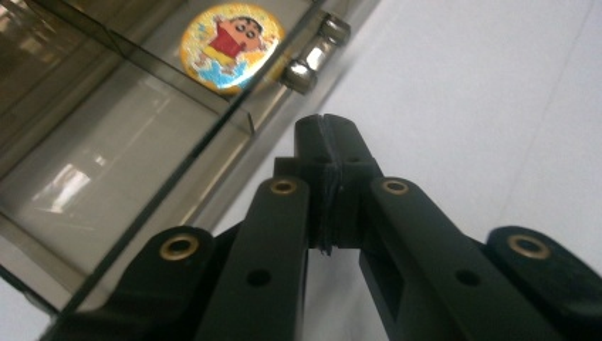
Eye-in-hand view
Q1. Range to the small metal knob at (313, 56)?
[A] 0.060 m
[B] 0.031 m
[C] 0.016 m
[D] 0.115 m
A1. D

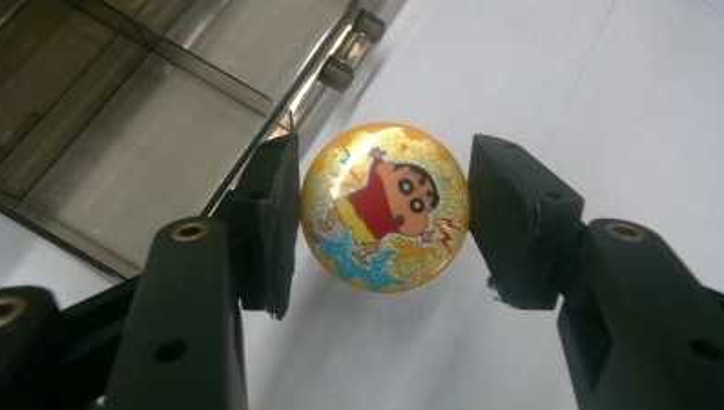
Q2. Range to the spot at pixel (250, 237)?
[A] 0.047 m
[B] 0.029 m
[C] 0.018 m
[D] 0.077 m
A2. D

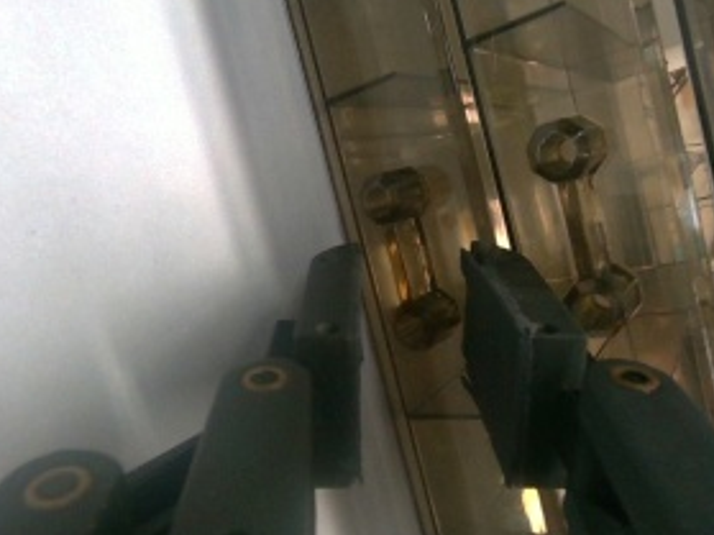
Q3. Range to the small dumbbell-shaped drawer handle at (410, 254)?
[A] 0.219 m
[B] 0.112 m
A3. B

